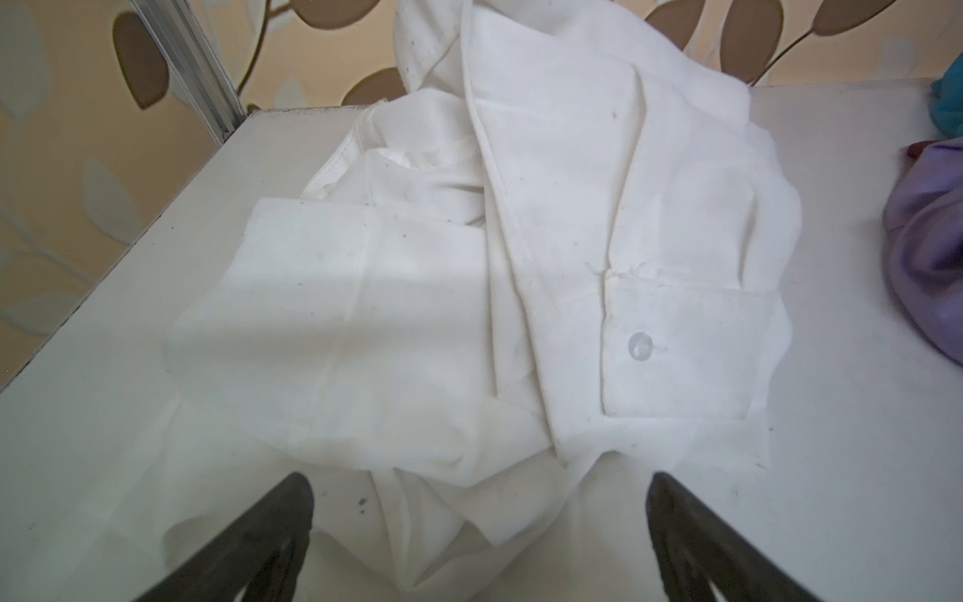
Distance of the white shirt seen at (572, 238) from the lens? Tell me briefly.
I'd estimate 13.0 cm.
